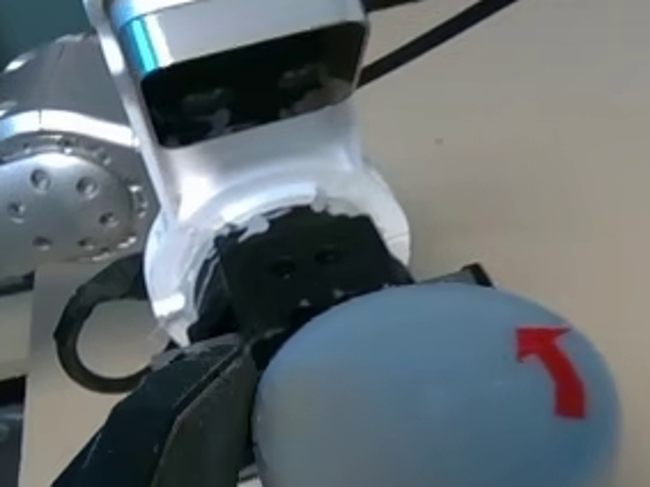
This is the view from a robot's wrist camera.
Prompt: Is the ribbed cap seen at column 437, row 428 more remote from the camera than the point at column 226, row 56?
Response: Nope

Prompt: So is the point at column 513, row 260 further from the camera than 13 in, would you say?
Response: Yep

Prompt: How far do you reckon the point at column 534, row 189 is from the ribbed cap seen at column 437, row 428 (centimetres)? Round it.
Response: 38

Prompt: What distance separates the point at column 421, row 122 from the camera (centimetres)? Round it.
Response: 55

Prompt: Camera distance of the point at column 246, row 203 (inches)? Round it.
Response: 9

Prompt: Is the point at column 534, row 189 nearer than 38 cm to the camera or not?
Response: Nope

